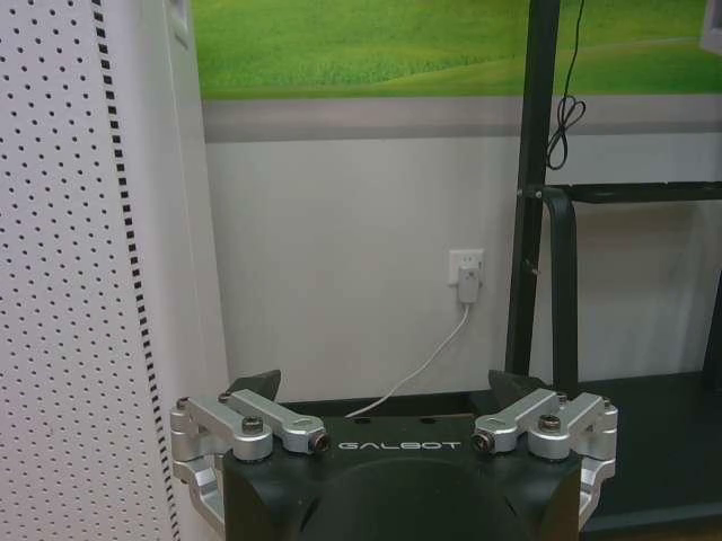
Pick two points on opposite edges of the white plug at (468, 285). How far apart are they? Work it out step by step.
Physical size: about 8.8 cm
Edge pixels: (468, 266), (468, 303)
Size in the image = 303 - 266 = 37 px
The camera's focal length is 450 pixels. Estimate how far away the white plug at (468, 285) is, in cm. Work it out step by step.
Depth = focal length * physical size / size in the image = 450 * 8.8 / 37 = 107.0 cm
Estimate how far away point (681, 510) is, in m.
0.721
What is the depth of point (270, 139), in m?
0.940
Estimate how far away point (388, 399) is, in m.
1.123
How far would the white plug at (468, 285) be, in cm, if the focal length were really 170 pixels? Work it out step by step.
Depth = focal length * physical size / size in the image = 170 * 8.8 / 37 = 40.4 cm
